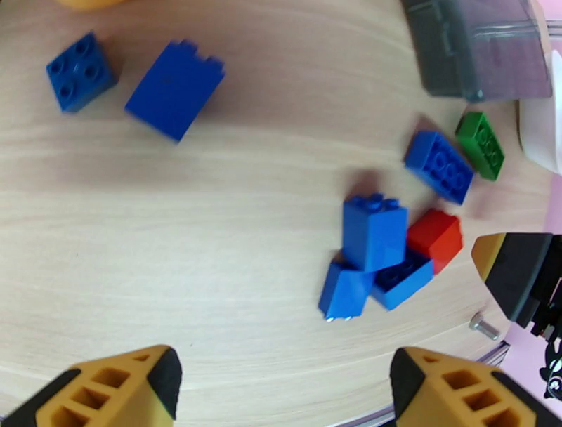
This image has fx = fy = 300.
Query: How far does the table at (175, 246) lie from the point of view of this shot, in inches? Round it.
Result: approximately 6 inches
Query: camera distance: point (494, 178) less than point (265, 87)?
Result: no
Query: is point (81, 188) closer than 3 inches to the camera
Result: no
Query: Of point (103, 244) and point (343, 178), which lies nearer to the camera?
Result: point (103, 244)
Query: what is distance of point (291, 270) to the camera
[inches] Round it.
Result: approximately 8 inches
Query: Is it more than 10 inches from the camera to point (176, 327)?
Result: no
Query: how far is the table at (175, 246) from point (176, 327) in real life
[inches] Round it.
Result: approximately 2 inches
